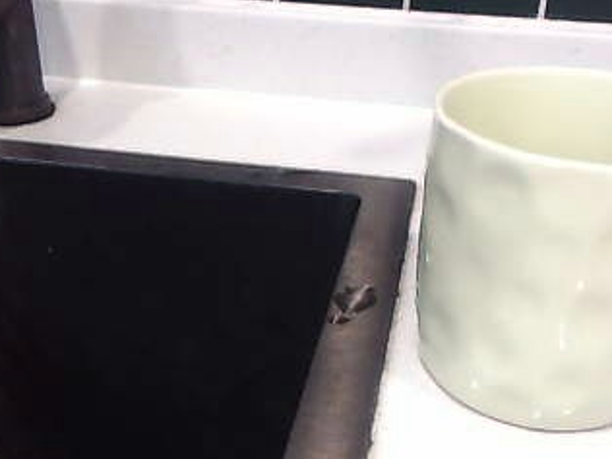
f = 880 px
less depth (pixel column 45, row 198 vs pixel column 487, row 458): pixel column 487, row 458
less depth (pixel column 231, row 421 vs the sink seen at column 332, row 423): the sink seen at column 332, row 423
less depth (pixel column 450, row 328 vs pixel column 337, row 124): pixel column 450, row 328
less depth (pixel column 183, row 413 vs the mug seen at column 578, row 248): the mug seen at column 578, row 248
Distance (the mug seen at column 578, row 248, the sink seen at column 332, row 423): 9.2 cm
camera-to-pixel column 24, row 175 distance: 44.0 cm
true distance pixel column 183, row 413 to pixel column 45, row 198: 13.8 cm
